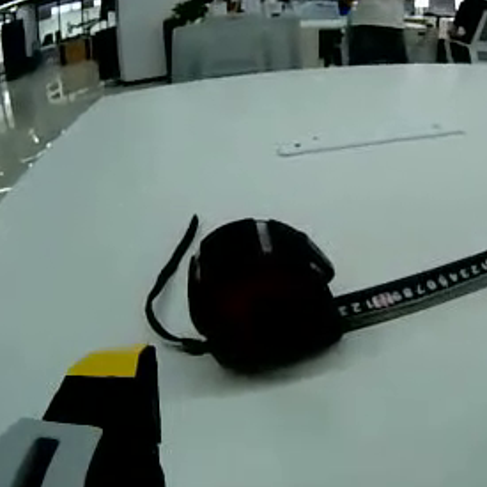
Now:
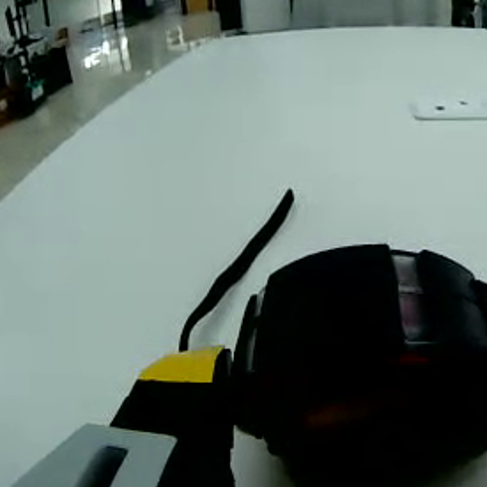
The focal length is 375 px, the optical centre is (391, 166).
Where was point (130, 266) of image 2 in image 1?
[91, 283]
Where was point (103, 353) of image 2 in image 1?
[88, 341]
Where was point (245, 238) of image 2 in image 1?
[169, 252]
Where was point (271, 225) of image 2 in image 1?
[185, 242]
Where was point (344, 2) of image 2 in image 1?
[217, 52]
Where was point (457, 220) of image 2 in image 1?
[311, 222]
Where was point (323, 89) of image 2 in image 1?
[206, 138]
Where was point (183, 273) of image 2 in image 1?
[132, 280]
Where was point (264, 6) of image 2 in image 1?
[141, 54]
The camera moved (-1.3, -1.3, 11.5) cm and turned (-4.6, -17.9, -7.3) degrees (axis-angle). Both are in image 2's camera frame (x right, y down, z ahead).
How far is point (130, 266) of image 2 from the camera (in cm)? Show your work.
Match in image 1: (91, 283)
Lens distortion: too large to triangulate
Estimated depth ≈ 19.1 cm
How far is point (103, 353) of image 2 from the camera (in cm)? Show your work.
Match in image 1: (88, 341)
Lens distortion: too large to triangulate
Estimated depth ≈ 13.4 cm
